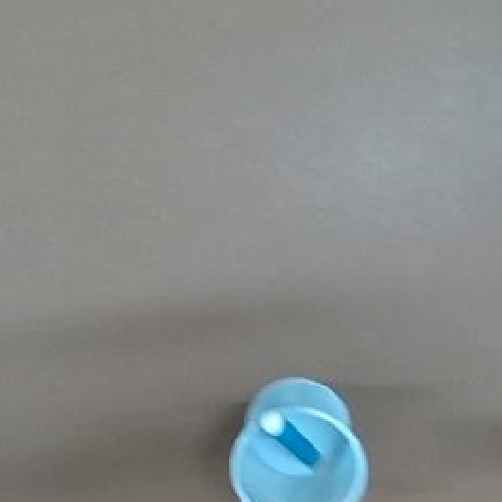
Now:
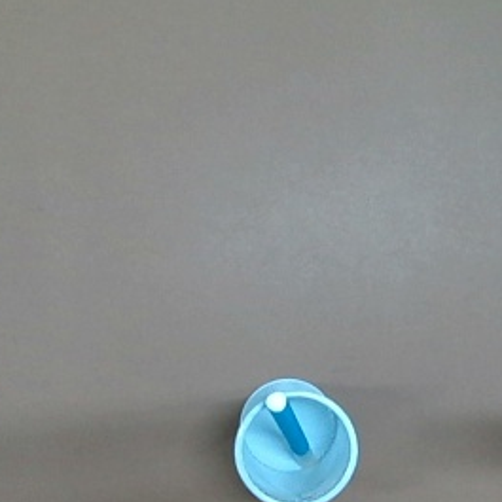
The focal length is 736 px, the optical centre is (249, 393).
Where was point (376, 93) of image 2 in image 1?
[388, 53]
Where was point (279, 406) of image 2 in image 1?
[275, 429]
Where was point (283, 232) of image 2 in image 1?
[285, 218]
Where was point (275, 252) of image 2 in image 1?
[278, 241]
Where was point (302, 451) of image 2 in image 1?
[311, 457]
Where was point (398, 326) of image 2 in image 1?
[417, 319]
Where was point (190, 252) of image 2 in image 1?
[185, 244]
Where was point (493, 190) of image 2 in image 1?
out of view
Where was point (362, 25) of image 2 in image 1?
out of view
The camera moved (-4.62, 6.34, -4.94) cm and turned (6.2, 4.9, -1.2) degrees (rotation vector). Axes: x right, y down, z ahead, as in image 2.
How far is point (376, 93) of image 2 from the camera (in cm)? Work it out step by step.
Same point in image 1: (388, 53)
Lens distortion: small
With the camera's turn undone = (388, 53) rotated by (-6.2, -4.9, 1.2) degrees = (325, 151)
Shift in y = 151 − 93 = 58 px
Pixels from centre = 151 − 393 = -242 px
Depth = (focal length × move down − pixels from centre × move ahead) ÷ shift = (736 × 6.34 − (-242) × (-4.94)) ÷ 58 = (4666.24 − 1195.48) ÷ 58 = 3470.76 ÷ 58 = 59.8 cm
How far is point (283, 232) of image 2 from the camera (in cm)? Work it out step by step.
Same point in image 1: (285, 218)
Lens distortion: small
With the camera's turn undone = (285, 218) rotated by (-6.2, -4.9, 1.2) degrees = (225, 301)
Shift in y = 301 − 232 = 69 px
Pixels from centre = 301 − 393 = -92 px
Depth = (focal length × move down − pixels from centre × move ahead) ÷ shift = (736 × 6.34 − (-92) × (-4.94)) ÷ 69 = (4666.24 − 454.48) ÷ 69 = 4211.76 ÷ 69 = 61.0 cm
